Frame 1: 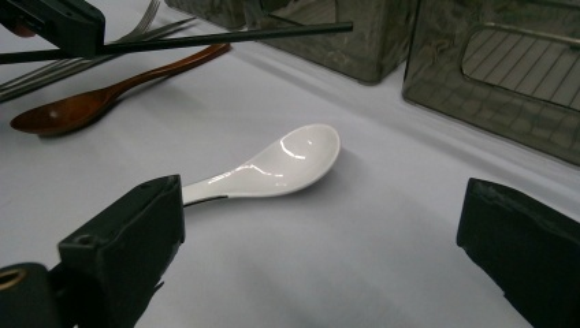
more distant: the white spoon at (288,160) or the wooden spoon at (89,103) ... the wooden spoon
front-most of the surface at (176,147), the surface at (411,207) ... the surface at (411,207)
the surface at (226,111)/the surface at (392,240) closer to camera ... the surface at (392,240)
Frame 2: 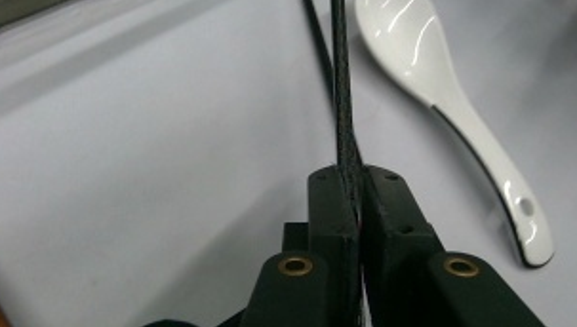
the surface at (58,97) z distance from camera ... 141 millimetres
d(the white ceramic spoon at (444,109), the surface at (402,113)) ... 17 millimetres
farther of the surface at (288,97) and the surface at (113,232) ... the surface at (288,97)
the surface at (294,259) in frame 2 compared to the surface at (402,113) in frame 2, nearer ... the surface at (294,259) in frame 2
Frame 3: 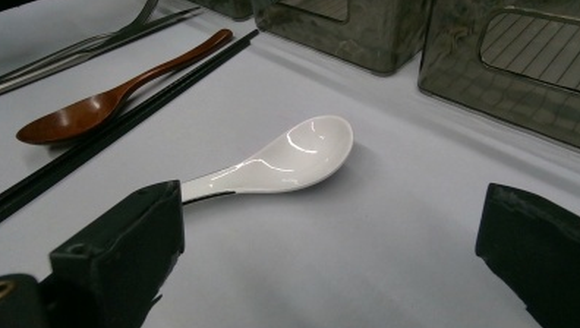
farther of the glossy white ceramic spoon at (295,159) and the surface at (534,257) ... the glossy white ceramic spoon at (295,159)
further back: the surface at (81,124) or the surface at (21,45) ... the surface at (21,45)
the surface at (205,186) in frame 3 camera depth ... 177 millimetres
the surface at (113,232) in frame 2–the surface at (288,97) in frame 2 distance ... 79 millimetres
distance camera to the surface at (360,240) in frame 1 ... 144 millimetres
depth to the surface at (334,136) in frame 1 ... 162 millimetres
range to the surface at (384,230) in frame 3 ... 147 millimetres
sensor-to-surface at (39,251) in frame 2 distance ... 114 millimetres
